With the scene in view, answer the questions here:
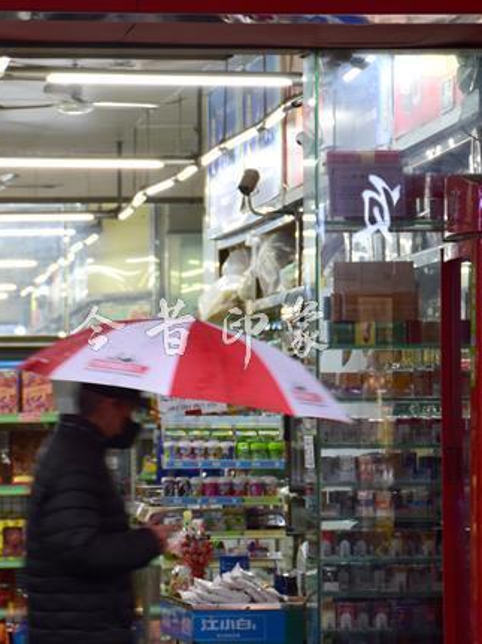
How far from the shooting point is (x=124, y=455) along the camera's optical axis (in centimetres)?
1290

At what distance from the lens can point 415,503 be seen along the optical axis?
7866 mm

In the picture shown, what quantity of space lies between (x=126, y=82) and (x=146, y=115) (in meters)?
7.70

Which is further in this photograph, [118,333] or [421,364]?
[421,364]

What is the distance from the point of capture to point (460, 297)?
730 centimetres

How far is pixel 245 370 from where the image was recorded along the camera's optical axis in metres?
5.45

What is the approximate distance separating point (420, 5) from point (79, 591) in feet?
9.85

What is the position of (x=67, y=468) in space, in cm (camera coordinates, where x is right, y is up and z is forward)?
(-57, -49, 578)

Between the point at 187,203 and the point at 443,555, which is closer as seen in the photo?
the point at 443,555

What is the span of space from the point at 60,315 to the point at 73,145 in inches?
88.9

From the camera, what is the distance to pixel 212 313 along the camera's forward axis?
10492mm

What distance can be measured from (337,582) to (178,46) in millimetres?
2495

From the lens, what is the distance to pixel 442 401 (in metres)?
7.46

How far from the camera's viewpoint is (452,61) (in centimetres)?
794

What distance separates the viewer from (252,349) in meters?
5.60

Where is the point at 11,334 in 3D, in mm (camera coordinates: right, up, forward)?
(-2785, -154, 21207)

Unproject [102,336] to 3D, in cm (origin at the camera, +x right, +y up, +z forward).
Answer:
(-46, -5, 583)

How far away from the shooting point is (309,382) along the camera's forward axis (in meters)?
5.50

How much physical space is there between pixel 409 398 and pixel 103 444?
2.35 meters

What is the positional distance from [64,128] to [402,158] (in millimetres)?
11759

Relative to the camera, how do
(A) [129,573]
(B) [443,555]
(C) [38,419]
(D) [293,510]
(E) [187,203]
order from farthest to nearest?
(E) [187,203]
(C) [38,419]
(D) [293,510]
(B) [443,555]
(A) [129,573]

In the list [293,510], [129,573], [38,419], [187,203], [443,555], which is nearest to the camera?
[129,573]

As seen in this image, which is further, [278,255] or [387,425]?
[278,255]
